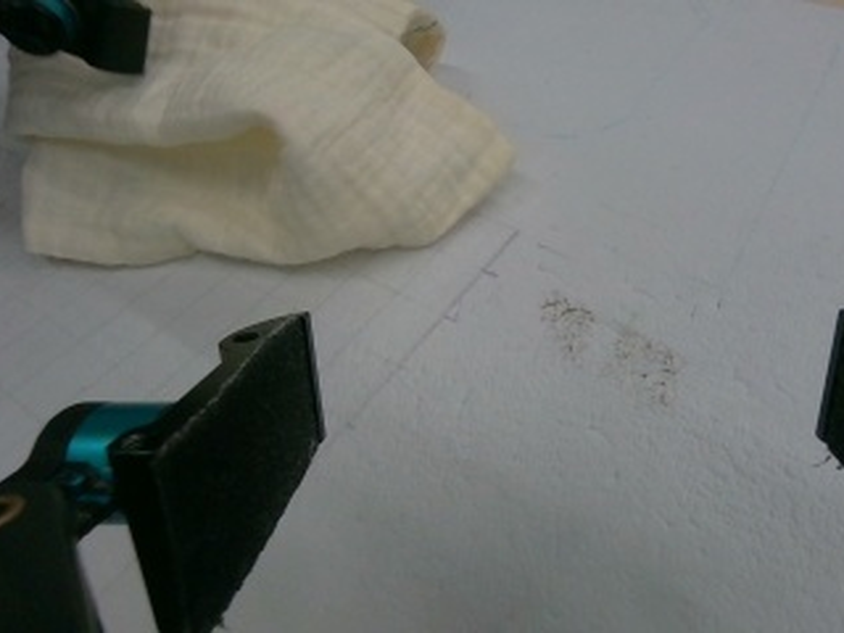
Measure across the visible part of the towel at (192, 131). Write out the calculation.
Physical size ~ 17.3 cm
Endpoints: (14, 131), (499, 131)
Apparent size = 499 - 14 = 485 px
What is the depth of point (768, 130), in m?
0.251
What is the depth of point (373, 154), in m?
0.192
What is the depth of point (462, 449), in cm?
15.8
